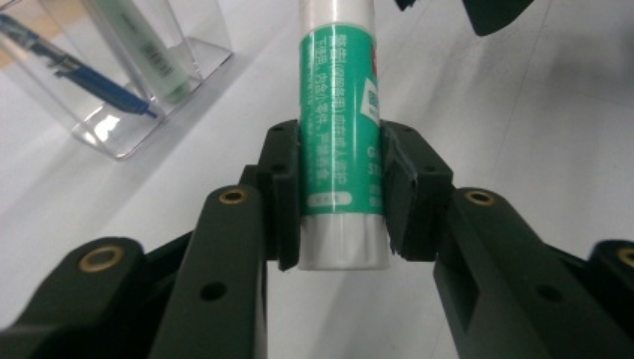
Operator: i need the depth for the spot at pixel (x=525, y=183)
I need it in centimeters.
Robot: 19cm.
Operator: Order the glue stick at pixel (x=340, y=135) and the spot at pixel (x=392, y=106) by distance to the camera: which is closest?
Robot: The glue stick at pixel (x=340, y=135).
Operator: Which is the more faraway one, the spot at pixel (x=244, y=71) or the spot at pixel (x=75, y=244)?
Robot: The spot at pixel (x=244, y=71).
Operator: For this image, is the camera closer to the spot at pixel (x=91, y=78) or not, when compared with the spot at pixel (x=71, y=144)? True or false?
Robot: True.
